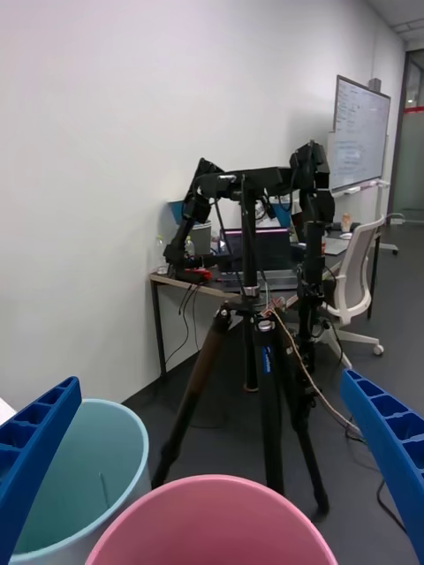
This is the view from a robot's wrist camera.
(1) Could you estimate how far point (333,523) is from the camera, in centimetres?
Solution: 125.0cm.
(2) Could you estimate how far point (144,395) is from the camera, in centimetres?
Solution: 198.2cm.
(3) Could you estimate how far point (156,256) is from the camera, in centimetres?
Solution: 191.3cm.
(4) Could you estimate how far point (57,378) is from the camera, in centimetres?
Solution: 155.2cm.
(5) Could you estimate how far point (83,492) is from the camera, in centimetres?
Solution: 40.9cm.
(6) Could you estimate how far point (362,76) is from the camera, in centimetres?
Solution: 395.4cm.
